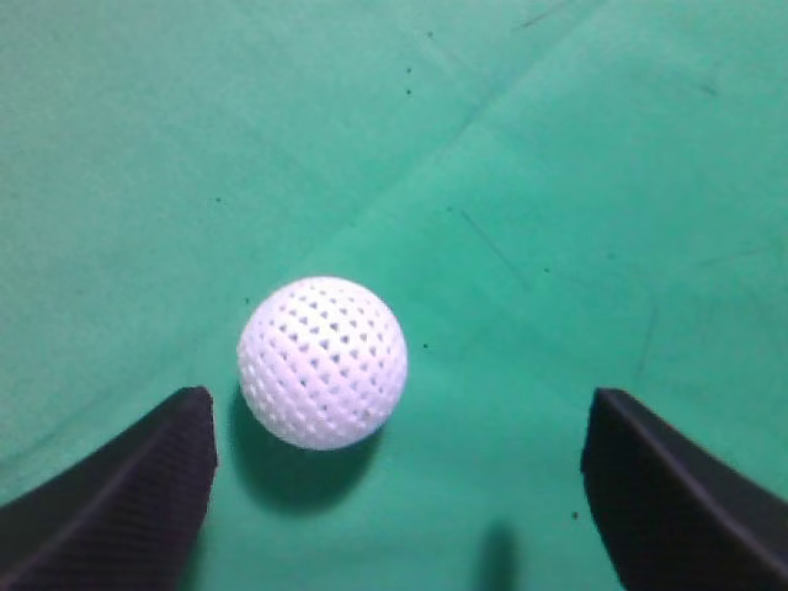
Q: Is the breadth of the ball located at [321, 345] smaller than 6.1 cm?
Options: No | Yes
A: Yes
